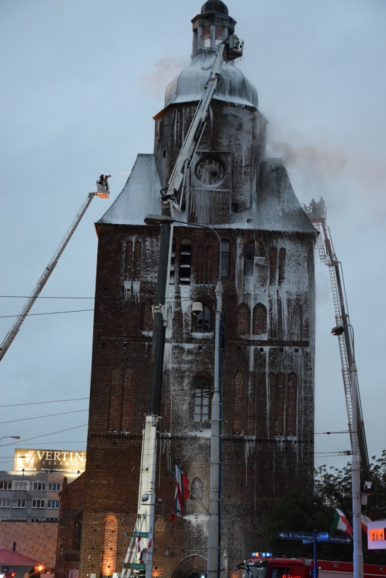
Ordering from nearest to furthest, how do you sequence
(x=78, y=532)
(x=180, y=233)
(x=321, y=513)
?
(x=321, y=513), (x=180, y=233), (x=78, y=532)

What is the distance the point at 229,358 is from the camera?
50.0 m

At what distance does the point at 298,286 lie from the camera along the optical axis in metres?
51.2

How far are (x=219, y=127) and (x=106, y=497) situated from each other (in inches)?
838

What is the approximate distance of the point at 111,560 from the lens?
47.4 m

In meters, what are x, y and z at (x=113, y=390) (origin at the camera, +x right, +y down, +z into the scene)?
(-4.17, 5.30, 49.66)

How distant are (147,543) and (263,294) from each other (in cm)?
2069

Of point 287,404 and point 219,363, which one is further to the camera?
point 287,404

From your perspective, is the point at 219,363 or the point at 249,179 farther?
the point at 249,179

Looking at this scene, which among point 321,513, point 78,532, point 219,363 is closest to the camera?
point 219,363

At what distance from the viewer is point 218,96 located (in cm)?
5428

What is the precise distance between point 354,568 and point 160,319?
1342 centimetres

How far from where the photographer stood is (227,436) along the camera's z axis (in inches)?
1925

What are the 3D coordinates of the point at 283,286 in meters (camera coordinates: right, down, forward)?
(4.88, -0.16, 51.19)

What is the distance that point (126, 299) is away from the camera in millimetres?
50688

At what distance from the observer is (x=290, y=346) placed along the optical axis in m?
50.2

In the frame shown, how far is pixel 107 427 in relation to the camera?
4912cm

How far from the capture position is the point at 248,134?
177 ft

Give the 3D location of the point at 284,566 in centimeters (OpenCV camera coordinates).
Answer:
(300, 907, 3112)

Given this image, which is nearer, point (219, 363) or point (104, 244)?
point (219, 363)

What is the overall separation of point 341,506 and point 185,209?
1812cm

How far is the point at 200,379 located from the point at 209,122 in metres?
14.6

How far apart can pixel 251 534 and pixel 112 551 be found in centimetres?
696
